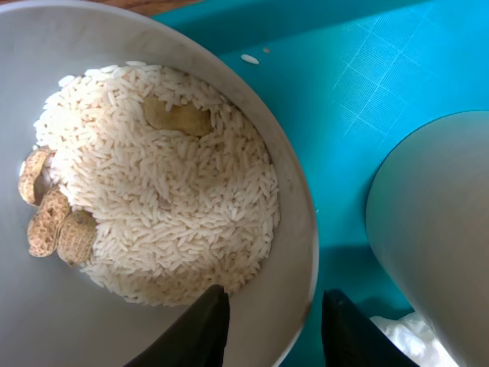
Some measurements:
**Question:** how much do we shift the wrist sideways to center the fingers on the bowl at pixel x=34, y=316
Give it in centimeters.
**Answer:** It comes to 8.3 cm left.

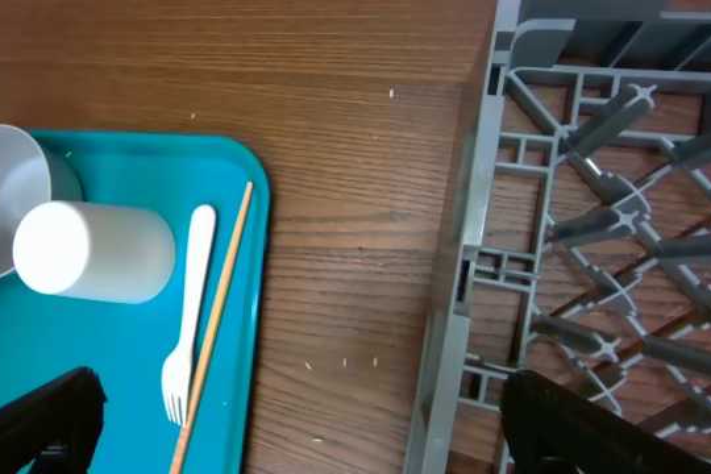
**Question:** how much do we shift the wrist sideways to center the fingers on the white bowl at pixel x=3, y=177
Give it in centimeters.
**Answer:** It comes to 25.8 cm left.

